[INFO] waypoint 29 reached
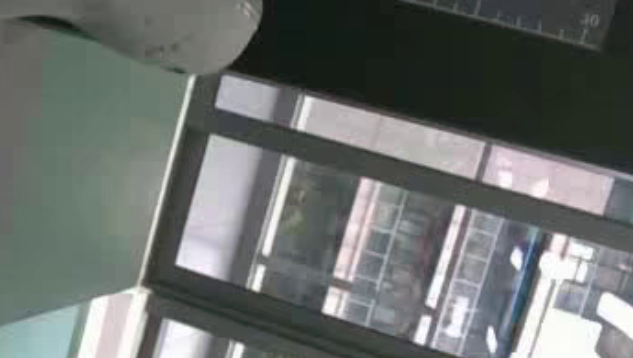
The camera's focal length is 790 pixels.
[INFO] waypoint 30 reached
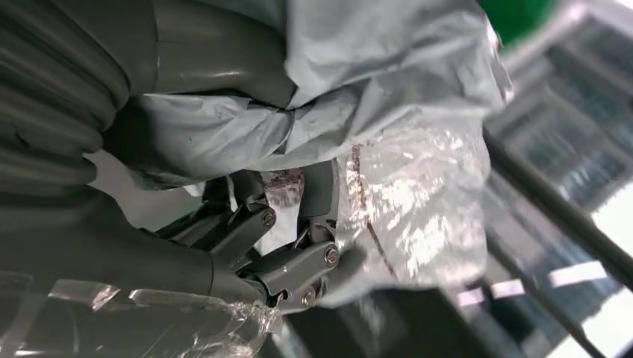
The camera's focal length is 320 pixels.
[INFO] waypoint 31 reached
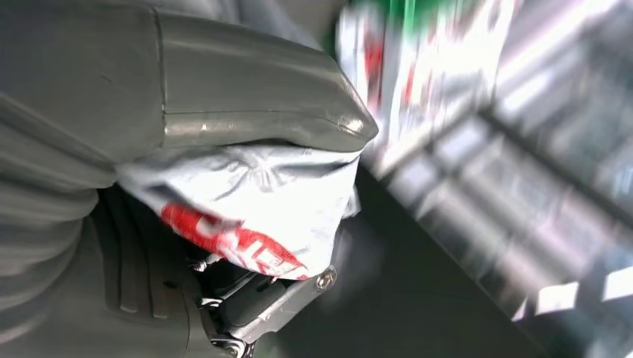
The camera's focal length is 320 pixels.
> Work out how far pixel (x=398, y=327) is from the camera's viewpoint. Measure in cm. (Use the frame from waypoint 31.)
21.4
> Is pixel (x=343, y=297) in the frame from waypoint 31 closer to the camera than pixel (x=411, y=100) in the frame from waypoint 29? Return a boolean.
true
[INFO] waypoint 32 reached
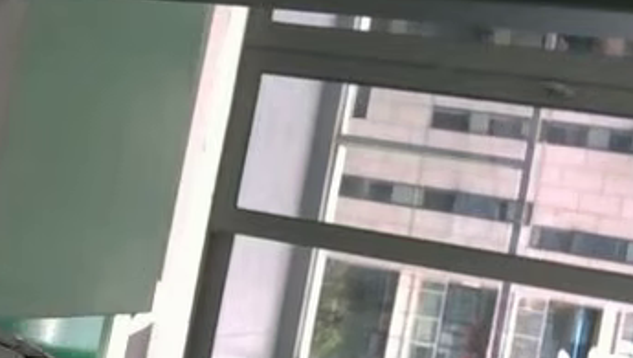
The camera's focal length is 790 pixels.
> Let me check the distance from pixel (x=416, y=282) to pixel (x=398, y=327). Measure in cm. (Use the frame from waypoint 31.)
3.3
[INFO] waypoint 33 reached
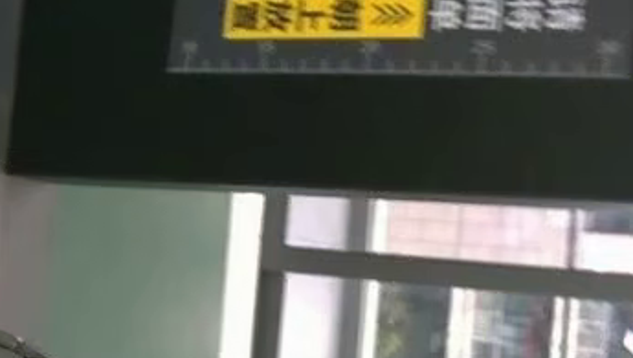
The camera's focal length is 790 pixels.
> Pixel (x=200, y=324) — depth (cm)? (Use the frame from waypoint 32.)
232.3
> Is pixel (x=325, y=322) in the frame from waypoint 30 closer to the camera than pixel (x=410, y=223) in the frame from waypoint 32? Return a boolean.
true
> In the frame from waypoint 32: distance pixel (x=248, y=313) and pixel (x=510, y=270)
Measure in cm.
74.8
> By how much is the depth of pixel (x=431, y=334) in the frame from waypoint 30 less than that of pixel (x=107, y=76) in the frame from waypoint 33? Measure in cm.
7.4
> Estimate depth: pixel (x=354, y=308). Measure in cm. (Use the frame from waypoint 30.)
33.8
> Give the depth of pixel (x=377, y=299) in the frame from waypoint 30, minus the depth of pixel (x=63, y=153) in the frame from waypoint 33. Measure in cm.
-5.4
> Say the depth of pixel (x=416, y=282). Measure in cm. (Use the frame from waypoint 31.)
22.5
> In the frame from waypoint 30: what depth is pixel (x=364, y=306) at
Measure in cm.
33.8
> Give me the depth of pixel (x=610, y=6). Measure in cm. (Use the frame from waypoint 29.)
36.9
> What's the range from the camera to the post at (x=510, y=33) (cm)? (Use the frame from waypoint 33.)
33.7
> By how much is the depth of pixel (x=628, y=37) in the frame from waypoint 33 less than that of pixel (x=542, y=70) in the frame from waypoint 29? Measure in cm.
5.0
